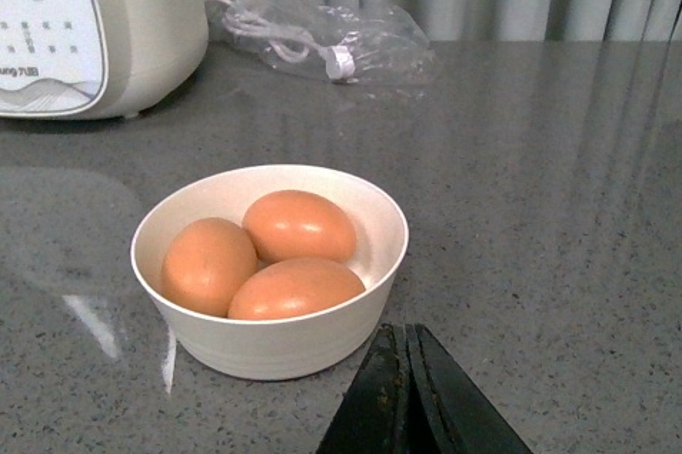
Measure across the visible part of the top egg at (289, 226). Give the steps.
Actual size ~ 5.2 cm
Opposite edges: (243, 226), (353, 226)
Apparent size = 353 - 243 = 110 px
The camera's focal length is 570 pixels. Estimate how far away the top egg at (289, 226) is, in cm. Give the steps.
Distance from the camera = focal length * actual size / apparent size = 570 * 5.2 / 110 = 26.9 cm
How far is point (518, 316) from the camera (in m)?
0.266
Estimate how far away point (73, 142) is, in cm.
43.6
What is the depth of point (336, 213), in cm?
27.1
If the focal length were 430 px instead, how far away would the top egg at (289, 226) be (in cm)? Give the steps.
Distance from the camera = focal length * actual size / apparent size = 430 * 5.2 / 110 = 20.3 cm
